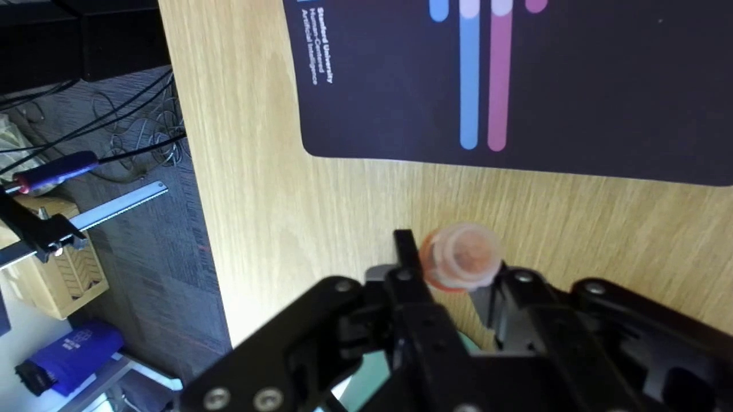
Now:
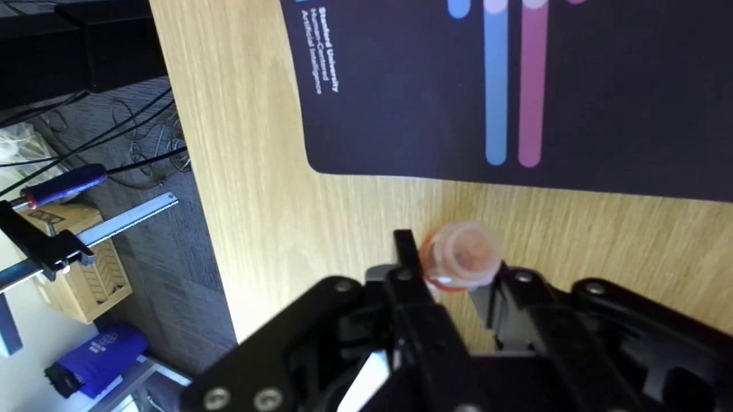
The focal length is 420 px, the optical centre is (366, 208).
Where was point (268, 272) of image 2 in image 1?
[260, 251]
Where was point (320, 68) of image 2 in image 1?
[316, 62]
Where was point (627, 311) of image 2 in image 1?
on the gripper
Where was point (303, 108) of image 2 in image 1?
[299, 97]
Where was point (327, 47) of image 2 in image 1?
[324, 42]
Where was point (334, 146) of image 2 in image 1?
[327, 131]
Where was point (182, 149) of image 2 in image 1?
[164, 143]
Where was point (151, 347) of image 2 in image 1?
[127, 344]
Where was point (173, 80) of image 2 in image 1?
[176, 69]
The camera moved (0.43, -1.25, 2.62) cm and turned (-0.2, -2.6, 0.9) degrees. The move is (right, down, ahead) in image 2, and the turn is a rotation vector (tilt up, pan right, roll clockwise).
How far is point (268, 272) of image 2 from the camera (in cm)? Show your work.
Same point in image 1: (260, 251)
Lens distortion: small
Without the rotation = (260, 251) rotated by (0.2, 2.6, -0.9) degrees = (281, 251)
Parallax in y = 251 - 272 = -21 px
Pixels from centre = 251 - 208 = 43 px
Depth = (focal length * move down - pixels from centre * move ahead) / parallax = (420 * (-1.25) - 43 * 2.62) / (-21) = (-525 - 112.66) / (-21) = -637.66 / (-21) = 30.4 cm
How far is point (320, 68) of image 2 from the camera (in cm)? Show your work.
Same point in image 1: (316, 62)
Lens distortion: small
Without the rotation = (316, 62) rotated by (0.2, 2.6, -0.9) degrees = (333, 62)
Parallax in x = 333 - 320 = 13 px
Pixels from centre = 333 - 366 = -33 px
Depth = (focal length * move right - pixels from centre * move ahead) / parallax = (420 * 0.43 - (-33) * 2.62) / 13 = (180.6 - (-86.46)) / 13 = 267.06 / 13 = 20.5 cm
